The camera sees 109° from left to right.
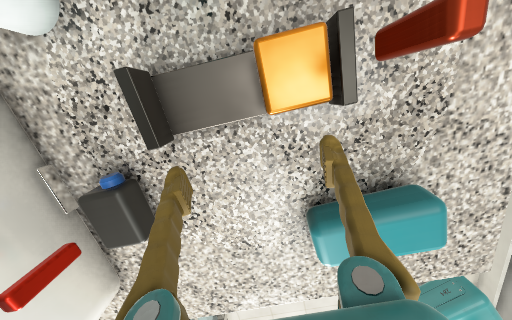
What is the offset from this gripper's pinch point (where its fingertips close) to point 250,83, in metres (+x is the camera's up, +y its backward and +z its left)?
(0.092, -0.032, 0.003)

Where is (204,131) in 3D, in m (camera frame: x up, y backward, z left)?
(0.037, -0.238, 0.066)

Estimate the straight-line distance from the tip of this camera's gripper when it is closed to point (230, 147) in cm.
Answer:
7.8

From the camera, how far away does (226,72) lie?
20.4 centimetres

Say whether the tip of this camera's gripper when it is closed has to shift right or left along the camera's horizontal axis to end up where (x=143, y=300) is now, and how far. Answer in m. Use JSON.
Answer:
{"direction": "left", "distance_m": 0.039}

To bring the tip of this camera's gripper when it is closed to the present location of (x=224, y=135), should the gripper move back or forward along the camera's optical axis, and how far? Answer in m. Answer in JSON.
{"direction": "forward", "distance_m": 0.063}

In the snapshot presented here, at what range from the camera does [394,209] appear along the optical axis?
0.212 meters

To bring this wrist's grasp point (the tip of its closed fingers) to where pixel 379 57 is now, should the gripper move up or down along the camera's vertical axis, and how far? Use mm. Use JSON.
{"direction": "up", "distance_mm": 66}

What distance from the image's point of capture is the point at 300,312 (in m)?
1.638

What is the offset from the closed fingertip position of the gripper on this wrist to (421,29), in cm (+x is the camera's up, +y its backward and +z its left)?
(6.2, 9.6, -7.5)

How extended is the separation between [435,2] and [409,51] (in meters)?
0.020

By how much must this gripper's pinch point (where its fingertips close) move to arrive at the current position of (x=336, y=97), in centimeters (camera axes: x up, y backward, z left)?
(7.0, -1.4, -8.6)

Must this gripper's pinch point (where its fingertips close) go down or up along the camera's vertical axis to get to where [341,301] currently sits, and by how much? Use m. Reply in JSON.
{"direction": "down", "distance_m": 0.039}

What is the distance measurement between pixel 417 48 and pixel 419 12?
14mm

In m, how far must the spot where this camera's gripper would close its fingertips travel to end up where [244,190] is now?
0.099

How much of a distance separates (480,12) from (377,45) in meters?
0.046

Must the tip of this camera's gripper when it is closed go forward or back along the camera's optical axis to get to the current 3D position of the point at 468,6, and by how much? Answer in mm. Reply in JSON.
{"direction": "back", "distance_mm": 111}

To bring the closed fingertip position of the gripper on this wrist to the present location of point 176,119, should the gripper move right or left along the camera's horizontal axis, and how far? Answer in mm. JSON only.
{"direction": "left", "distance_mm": 93}

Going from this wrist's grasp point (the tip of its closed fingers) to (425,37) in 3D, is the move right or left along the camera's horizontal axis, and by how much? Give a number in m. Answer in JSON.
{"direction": "right", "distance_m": 0.076}

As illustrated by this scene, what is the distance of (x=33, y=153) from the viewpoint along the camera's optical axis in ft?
0.777
